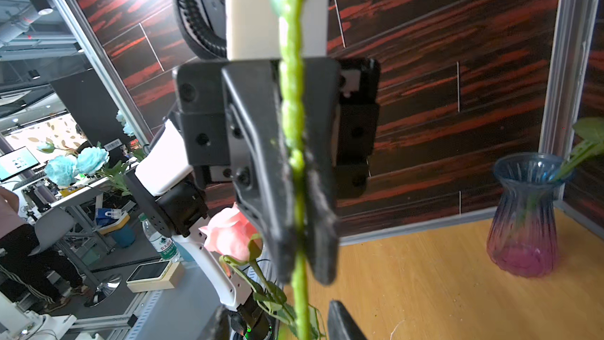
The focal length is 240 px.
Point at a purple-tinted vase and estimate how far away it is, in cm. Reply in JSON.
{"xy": [522, 236], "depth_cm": 46.4}
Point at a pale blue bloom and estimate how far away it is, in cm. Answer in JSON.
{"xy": [92, 158], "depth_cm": 66.4}
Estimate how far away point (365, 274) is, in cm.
62.8
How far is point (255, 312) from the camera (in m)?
0.520
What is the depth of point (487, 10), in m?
0.481
